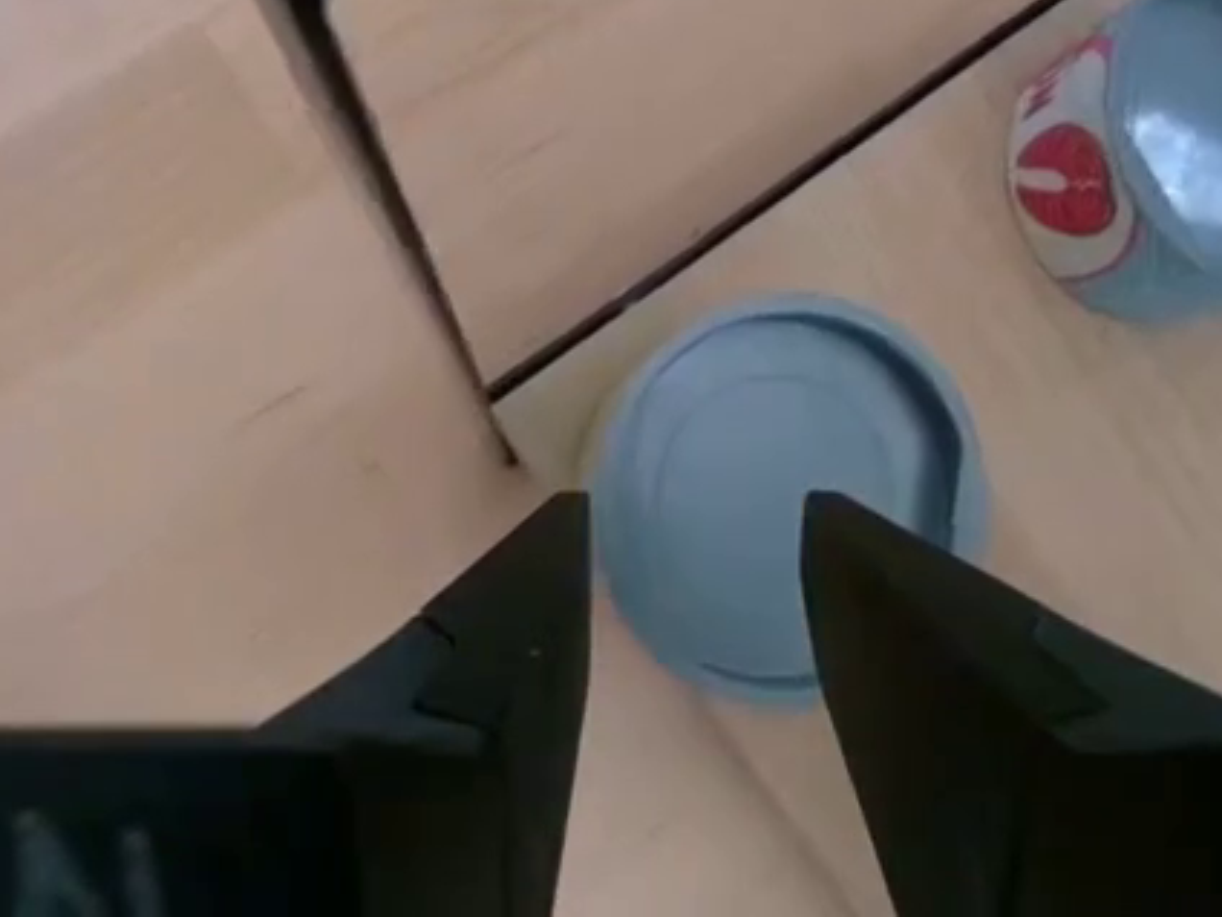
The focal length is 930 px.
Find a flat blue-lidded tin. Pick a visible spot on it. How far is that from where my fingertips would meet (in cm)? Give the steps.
Where the fingertips would meet: pixel (698, 555), depth ≈ 10.9 cm
Flat blue-lidded tin: pixel (782, 488), depth ≈ 13.8 cm
Ahead = object depth − fingertip depth = 13.8 − 10.9 = 2.9 cm
Right of the fingertips ≈ 1.5 cm
Down from the fingertips ≈ -0.5 cm
Total distance = √(ahead² + right² + down²) = √(2.9² + 1.5² + (-0.5)²) = 3.3 cm
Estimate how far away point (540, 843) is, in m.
0.081
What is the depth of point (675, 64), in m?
0.219
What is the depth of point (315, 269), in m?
0.204
